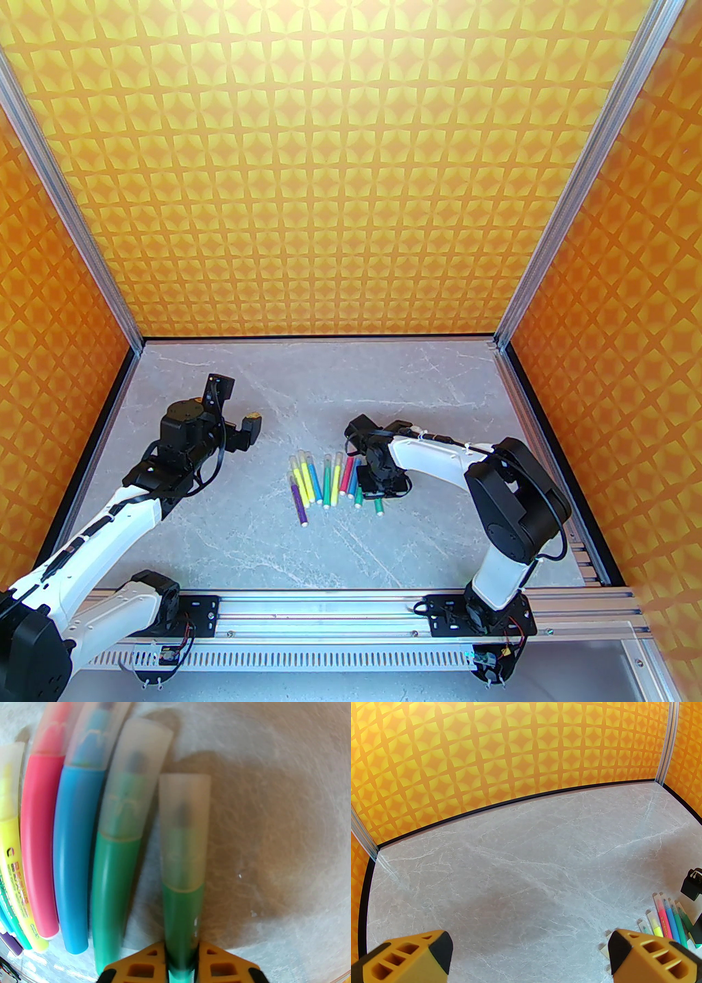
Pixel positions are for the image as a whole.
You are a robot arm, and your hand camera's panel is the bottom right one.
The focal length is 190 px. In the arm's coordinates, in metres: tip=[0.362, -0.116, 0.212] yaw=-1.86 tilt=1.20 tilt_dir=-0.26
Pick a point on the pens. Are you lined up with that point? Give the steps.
Pens: at (664, 919)
Where the gripper would land, going straight down: (528, 965)
Gap right in the picture ≈ 0.264 m
Gap up in the picture ≈ 0.032 m
Picture right, in the arm's axes = (cos(yaw), sin(yaw)) = (cos(-1.86), sin(-1.86)) = (-0.285, -0.958)
Picture up, in the arm's axes = (-sin(yaw), cos(yaw)) = (0.958, -0.285)
Move = gap right × picture right + gap up × picture up = 0.264 × (-0.285, -0.958) + 0.032 × (0.958, -0.285) = (-0.045, -0.262) m
Target = tip + move = (0.362, -0.116) + (-0.045, -0.262) = (0.317, -0.378) m
Distance to move = √((-0.045)² + (-0.262)²) = 0.266 m
Lined up (within 0.02 m)? 0.266 ≥ 0.02, so no
